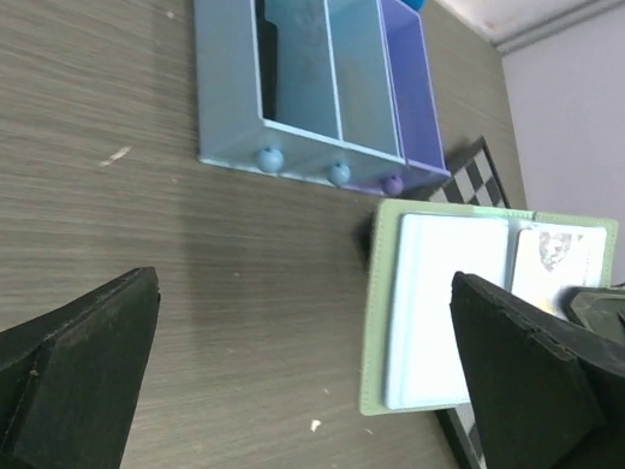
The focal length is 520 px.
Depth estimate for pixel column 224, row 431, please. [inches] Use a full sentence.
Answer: The estimated depth of pixel column 224, row 431 from the camera is 13.3 in.
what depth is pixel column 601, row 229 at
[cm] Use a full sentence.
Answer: In this image, the depth of pixel column 601, row 229 is roughly 28.6 cm.
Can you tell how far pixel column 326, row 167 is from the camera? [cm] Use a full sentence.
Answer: From the viewpoint of this photo, pixel column 326, row 167 is 41.3 cm away.
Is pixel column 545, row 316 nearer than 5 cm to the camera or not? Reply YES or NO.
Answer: NO
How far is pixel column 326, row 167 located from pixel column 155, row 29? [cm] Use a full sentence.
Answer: The distance separating pixel column 326, row 167 and pixel column 155, row 29 is roughly 16.0 cm.
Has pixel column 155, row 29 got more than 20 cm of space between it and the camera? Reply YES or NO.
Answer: YES
